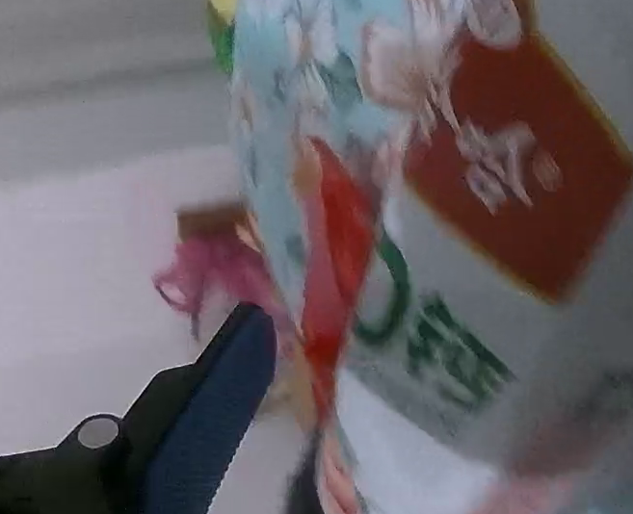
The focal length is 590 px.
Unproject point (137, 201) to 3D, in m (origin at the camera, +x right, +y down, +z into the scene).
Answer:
(-0.345, -0.091, 1.101)

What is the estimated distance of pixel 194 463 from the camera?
0.095m

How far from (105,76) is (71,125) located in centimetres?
12.7

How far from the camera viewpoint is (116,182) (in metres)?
1.054

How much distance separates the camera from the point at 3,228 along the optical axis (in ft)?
3.400

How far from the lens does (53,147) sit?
1057 mm

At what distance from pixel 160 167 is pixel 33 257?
338 millimetres

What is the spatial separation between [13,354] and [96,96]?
63.7 centimetres

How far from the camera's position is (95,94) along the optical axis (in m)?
1.134

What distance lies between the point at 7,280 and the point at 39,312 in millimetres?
119

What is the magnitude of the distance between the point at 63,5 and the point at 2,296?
0.595 m

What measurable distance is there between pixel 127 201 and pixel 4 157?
26.8cm

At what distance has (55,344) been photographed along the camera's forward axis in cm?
131.3

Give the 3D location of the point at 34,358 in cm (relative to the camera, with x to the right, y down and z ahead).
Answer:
(-69.8, 26.3, 132.2)

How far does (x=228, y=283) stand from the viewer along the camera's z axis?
116.4 centimetres

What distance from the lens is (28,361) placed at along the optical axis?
52.09 inches

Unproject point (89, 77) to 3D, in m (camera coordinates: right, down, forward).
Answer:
(-0.482, -0.333, 1.121)

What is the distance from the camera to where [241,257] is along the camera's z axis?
119.1 centimetres
